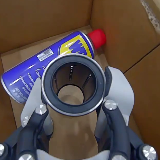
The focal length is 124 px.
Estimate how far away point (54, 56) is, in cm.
19.2
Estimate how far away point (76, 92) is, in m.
0.249
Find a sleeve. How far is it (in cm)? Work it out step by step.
Pixel: (48, 87)
Edge pixels: (41, 85), (105, 85)
Size in the image = 105 − 41 = 64 px
Actual size ≈ 5.1 cm
Depth = focal length × actual size ÷ size in the image = 124 × 5.1 ÷ 64 = 9.9 cm
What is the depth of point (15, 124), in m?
0.220
